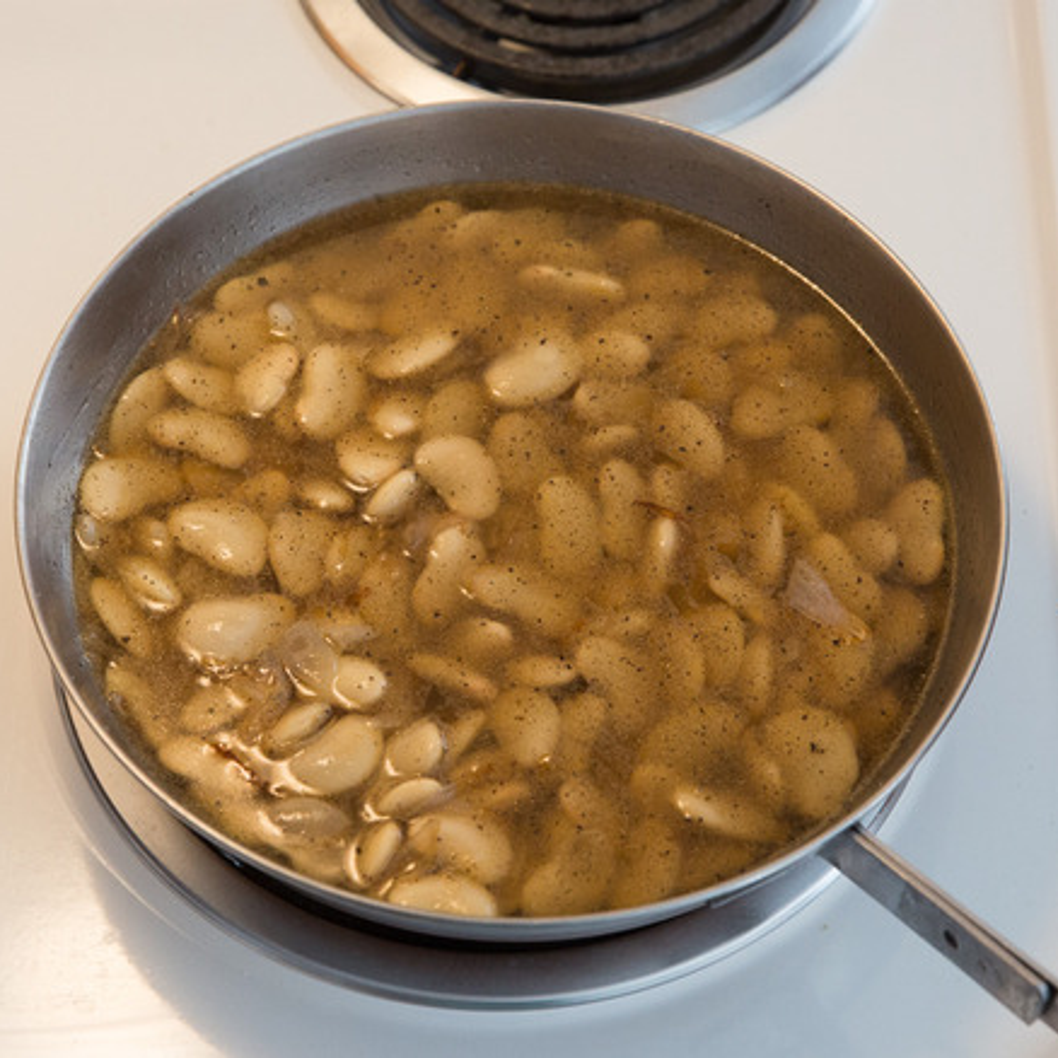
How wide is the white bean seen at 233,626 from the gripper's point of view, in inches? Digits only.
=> 0.7
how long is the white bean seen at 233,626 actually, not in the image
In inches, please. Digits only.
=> 1.2
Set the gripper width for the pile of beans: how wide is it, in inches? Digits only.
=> 9.2
